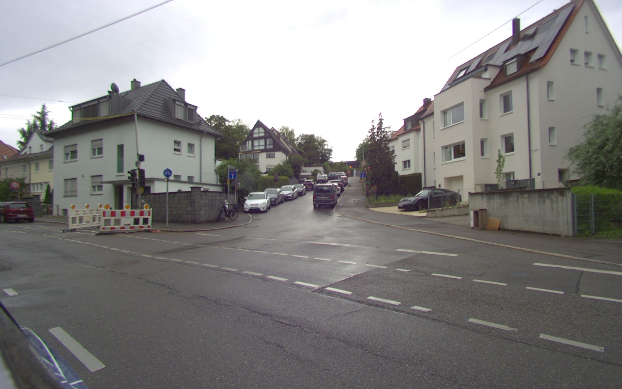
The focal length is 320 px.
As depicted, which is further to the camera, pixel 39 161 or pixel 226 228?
pixel 39 161

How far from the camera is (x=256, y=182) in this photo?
1148 inches

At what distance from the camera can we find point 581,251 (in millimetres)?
7544

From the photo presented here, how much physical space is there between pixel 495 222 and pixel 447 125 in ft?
59.5

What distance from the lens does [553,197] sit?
34.8ft

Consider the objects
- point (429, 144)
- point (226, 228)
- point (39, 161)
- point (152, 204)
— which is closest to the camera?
point (226, 228)

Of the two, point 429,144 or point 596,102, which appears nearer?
point 596,102

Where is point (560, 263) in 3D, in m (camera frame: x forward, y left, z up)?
(6.57, -5.17, -1.38)

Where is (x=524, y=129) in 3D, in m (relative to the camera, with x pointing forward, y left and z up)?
(22.34, -15.07, 4.31)

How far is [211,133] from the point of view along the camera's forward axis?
1187 inches

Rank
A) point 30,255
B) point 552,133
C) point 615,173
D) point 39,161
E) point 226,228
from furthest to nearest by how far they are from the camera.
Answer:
point 39,161
point 552,133
point 226,228
point 615,173
point 30,255

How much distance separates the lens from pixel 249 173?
2814 centimetres

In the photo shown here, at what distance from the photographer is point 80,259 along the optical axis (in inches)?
337

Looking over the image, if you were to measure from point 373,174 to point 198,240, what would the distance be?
71.7 ft

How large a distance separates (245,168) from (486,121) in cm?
2034

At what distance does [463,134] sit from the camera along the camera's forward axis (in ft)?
84.5

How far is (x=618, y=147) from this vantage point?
37.9 feet

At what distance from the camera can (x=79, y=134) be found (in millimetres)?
28199

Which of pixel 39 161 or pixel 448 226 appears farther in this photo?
pixel 39 161

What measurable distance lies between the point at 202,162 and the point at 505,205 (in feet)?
81.3

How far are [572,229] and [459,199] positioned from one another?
26.6ft

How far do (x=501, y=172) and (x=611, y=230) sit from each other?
39.5 ft

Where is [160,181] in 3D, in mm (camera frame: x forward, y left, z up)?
(22198, 9986, 785)
